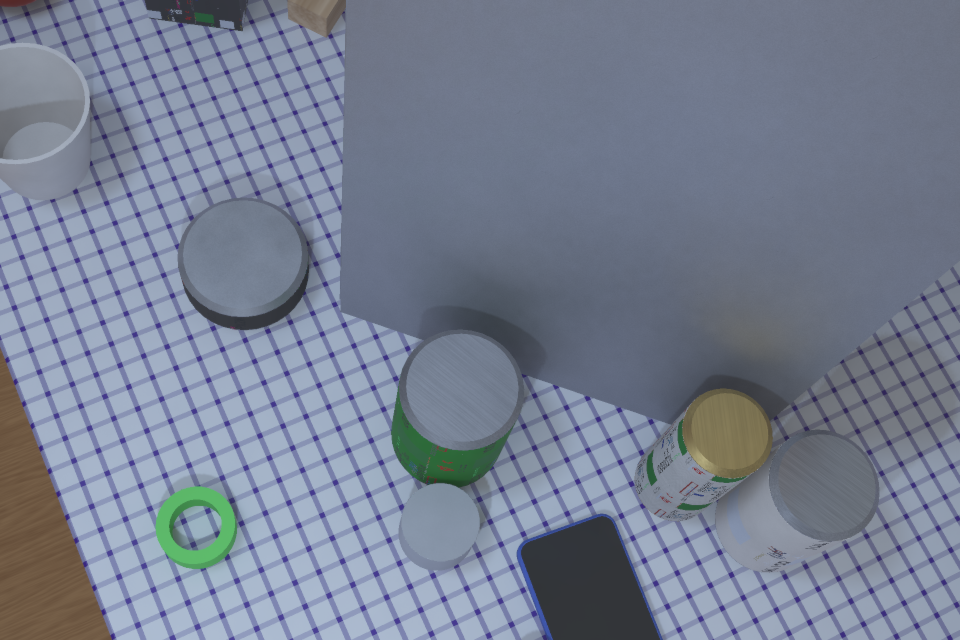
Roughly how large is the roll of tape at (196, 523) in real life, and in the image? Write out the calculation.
Real size ≈ 5.0 cm
Edge pixels: (196, 487), (196, 568)
Apparent size = 568 - 487 = 81 px
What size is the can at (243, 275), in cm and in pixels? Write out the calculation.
Real size ≈ 8.8 cm
Edge pixels: (243, 198), (243, 329)
Apparent size = 329 - 198 = 131 px
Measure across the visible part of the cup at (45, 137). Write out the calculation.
Real size ≈ 10.2 cm
Edge pixels: (45, 46), (45, 199)
Apparent size = 199 - 46 = 153 px
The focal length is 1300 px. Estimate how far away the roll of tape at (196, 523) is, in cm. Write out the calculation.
Depth = focal length · real size / apparent size = 1300 · 5.0 / 81 = 80.2 cm
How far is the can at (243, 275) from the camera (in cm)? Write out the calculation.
Depth = focal length · real size / apparent size = 1300 · 8.8 / 131 = 87.3 cm
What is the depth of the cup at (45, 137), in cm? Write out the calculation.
Depth = focal length · real size / apparent size = 1300 · 10.2 / 153 = 86.7 cm
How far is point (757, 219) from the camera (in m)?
0.595
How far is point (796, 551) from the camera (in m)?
0.780
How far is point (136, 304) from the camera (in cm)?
87.1
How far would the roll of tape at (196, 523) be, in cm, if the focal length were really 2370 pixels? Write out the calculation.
Depth = focal length · real size / apparent size = 2370 · 5.0 / 81 = 146.3 cm
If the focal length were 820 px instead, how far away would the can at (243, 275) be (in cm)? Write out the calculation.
Depth = focal length · real size / apparent size = 820 · 8.8 / 131 = 55.1 cm
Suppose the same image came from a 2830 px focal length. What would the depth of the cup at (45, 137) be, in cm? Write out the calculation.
Depth = focal length · real size / apparent size = 2830 · 10.2 / 153 = 188.7 cm
